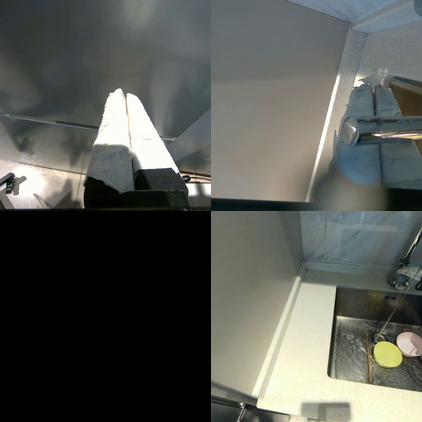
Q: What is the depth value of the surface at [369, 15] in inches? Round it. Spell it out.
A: Fifteen inches
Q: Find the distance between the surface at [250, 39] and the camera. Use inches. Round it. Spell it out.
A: Nineteen inches
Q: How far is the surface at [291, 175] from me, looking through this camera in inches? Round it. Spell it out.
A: Twenty-three inches
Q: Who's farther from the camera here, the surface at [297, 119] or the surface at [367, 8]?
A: The surface at [297, 119]
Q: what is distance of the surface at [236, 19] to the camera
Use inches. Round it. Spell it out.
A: Nineteen inches
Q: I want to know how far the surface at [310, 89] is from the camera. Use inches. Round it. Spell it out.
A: Twenty-one inches
